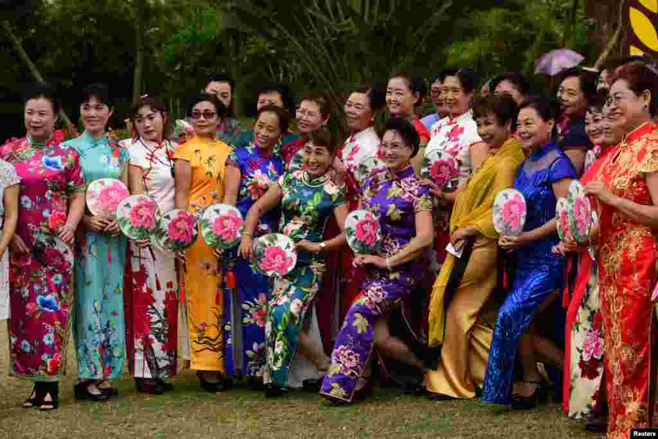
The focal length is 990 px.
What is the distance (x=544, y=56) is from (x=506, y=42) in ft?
23.1

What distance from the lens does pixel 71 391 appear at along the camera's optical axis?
6.40 m

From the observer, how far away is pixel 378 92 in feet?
21.6

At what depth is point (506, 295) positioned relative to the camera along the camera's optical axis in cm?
575

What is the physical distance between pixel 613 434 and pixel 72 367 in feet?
14.4

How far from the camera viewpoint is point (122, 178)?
20.2 feet

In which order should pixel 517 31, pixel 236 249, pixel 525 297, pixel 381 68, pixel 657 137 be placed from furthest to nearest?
1. pixel 517 31
2. pixel 381 68
3. pixel 236 249
4. pixel 525 297
5. pixel 657 137

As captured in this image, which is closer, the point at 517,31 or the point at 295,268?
the point at 295,268

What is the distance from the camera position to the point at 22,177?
579 cm

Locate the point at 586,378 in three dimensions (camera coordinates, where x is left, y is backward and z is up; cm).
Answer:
(-129, -500, -80)

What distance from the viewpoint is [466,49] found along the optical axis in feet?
67.1

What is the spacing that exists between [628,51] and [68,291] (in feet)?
15.4

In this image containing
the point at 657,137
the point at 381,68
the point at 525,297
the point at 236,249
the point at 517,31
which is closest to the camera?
the point at 657,137

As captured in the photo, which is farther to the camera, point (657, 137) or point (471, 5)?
point (471, 5)

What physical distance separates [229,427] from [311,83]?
27.3ft

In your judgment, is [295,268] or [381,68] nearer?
[295,268]

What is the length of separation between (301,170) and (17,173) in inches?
65.9

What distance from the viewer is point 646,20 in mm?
7586

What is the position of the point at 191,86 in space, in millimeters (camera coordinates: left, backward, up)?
(2977, -21578, 2886)

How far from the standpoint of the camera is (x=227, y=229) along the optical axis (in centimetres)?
602

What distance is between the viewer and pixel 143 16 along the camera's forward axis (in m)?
19.3

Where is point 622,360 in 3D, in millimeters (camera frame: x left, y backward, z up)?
(-1248, -4230, -599)

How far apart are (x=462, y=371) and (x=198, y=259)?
1.78 m
